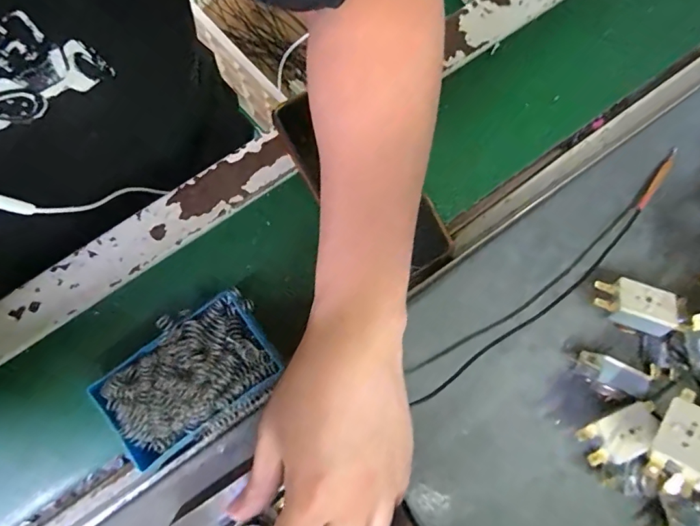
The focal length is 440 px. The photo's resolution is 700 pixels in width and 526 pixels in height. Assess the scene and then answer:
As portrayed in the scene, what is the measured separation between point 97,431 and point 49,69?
248 millimetres

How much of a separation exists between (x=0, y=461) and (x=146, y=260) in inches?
6.96

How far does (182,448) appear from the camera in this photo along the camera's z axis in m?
0.29

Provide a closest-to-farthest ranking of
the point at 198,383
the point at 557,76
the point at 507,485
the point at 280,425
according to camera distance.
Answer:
1. the point at 280,425
2. the point at 198,383
3. the point at 507,485
4. the point at 557,76

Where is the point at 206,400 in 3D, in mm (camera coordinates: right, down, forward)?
(-93, 89, 283)

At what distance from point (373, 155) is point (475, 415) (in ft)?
0.64

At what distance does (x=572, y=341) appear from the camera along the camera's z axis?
1.057 feet

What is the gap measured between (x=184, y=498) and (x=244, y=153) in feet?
0.81

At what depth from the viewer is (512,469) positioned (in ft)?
1.02

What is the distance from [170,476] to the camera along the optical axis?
291mm

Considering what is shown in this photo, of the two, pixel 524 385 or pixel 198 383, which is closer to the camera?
pixel 198 383

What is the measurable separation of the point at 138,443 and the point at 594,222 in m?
0.36

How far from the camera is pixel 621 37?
39.1 cm

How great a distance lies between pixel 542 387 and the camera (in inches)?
12.52

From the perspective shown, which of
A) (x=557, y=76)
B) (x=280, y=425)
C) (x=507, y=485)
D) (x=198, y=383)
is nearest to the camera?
(x=280, y=425)

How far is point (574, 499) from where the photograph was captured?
31.3 centimetres

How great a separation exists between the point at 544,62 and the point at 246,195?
0.29m

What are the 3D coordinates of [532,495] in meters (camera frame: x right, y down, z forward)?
(0.130, 0.166, 0.311)

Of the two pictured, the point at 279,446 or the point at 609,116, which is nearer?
the point at 279,446

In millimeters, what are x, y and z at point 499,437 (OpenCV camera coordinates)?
(107, 124, 312)

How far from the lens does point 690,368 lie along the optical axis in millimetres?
299

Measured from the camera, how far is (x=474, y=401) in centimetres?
30.7

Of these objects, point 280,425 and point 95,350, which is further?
point 95,350
